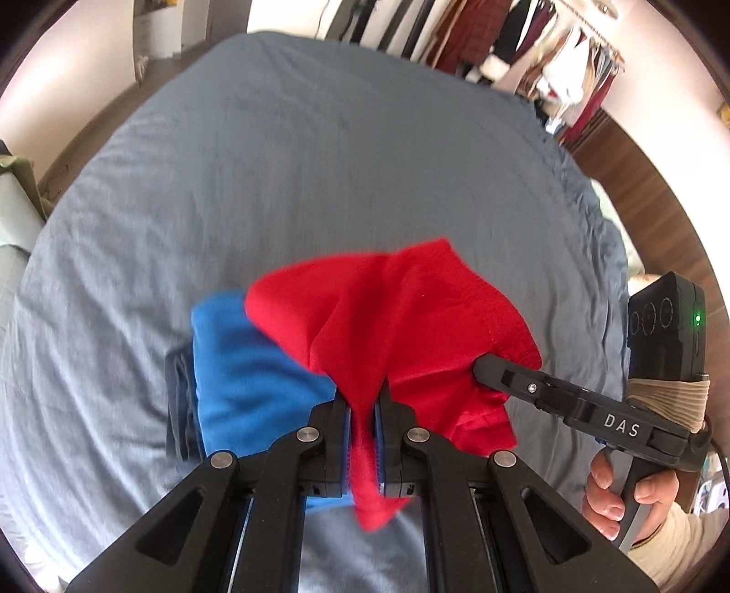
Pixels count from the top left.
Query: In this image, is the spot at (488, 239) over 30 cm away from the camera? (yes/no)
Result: Yes
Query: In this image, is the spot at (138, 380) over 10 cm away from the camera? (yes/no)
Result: Yes
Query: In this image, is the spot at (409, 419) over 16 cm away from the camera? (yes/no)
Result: No
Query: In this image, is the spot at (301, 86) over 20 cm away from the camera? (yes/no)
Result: Yes
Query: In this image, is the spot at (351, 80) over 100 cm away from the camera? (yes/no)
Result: No
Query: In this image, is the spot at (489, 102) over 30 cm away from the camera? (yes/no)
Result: Yes
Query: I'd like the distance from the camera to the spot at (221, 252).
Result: It's roughly 30.7 cm from the lens.
